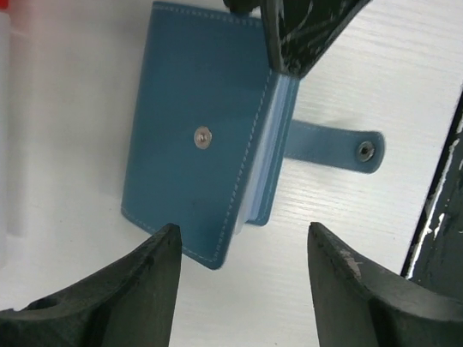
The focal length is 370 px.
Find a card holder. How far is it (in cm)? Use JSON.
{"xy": [216, 130], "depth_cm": 15.3}
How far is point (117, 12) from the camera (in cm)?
18.3
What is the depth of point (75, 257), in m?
0.211
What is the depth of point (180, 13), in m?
0.159
